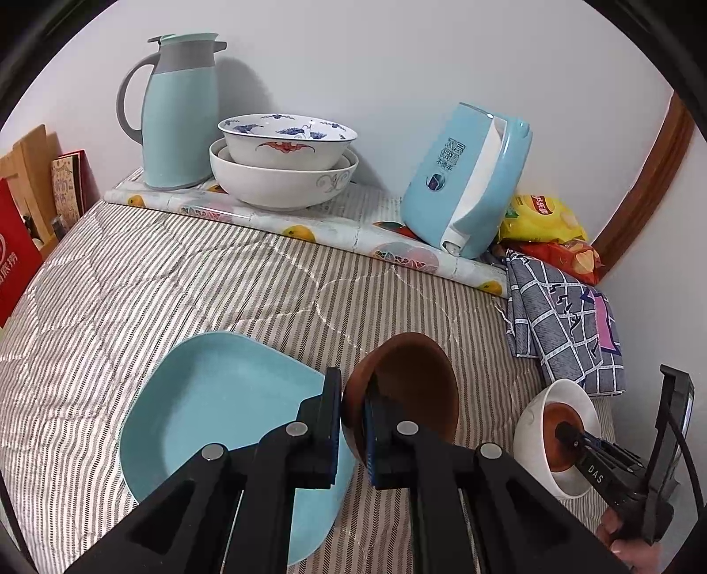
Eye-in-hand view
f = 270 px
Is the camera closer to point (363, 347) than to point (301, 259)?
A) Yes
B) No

A

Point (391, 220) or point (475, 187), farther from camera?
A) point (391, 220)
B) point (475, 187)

A

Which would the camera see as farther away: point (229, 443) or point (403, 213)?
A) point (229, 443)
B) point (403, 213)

B

